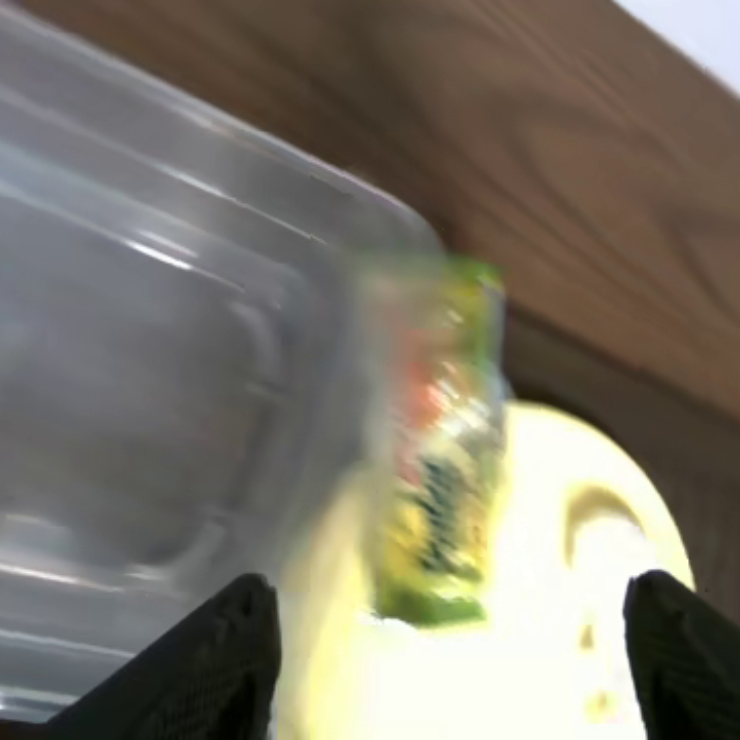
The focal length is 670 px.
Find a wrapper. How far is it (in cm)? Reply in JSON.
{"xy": [440, 445], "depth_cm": 24.5}
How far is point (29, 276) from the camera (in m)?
0.224
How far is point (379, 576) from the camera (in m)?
0.240
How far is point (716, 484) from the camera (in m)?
0.342
